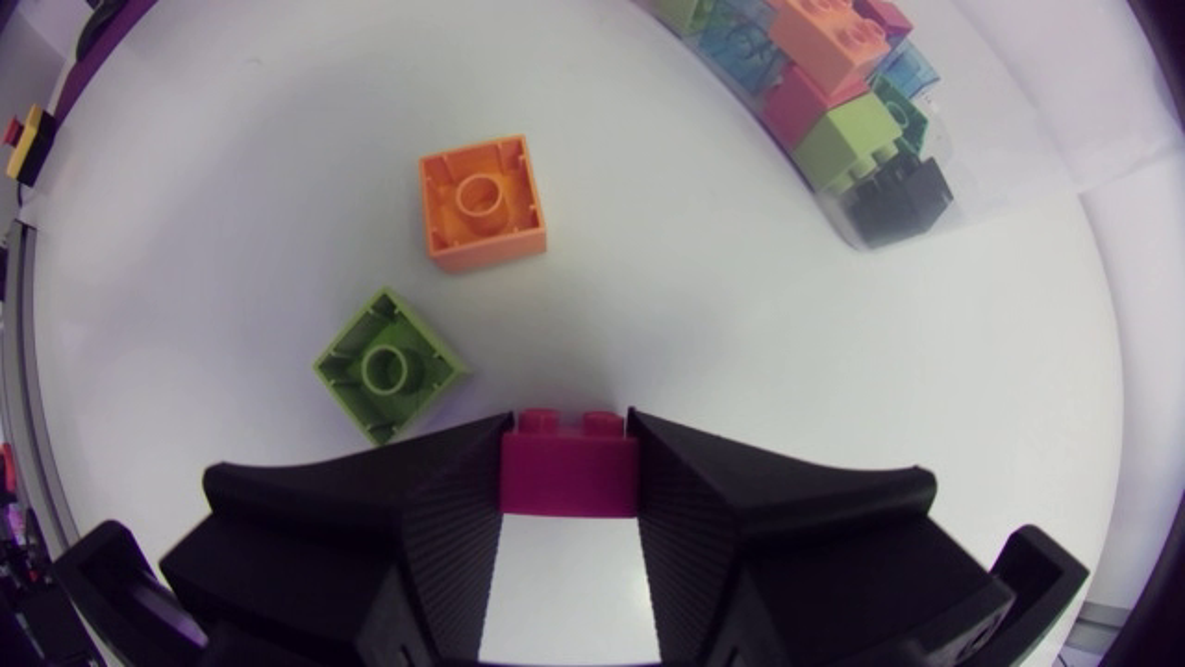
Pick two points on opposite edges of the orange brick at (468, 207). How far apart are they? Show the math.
True size: about 3.2 cm
Edges: (424, 218), (536, 192)
Size in the image = sqrt((536 - 424)^2 + (218 - 192)^2) = 115 px
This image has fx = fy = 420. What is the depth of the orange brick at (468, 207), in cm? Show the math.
Distance from the camera = focal length * true size / size in the image = 420 * 3.2 / 115 = 11.7 cm
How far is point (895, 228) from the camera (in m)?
0.113
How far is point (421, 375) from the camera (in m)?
0.111
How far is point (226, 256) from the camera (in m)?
0.126
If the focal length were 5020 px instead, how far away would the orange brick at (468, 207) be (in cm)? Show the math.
Distance from the camera = focal length * true size / size in the image = 5020 * 3.2 / 115 = 139.7 cm
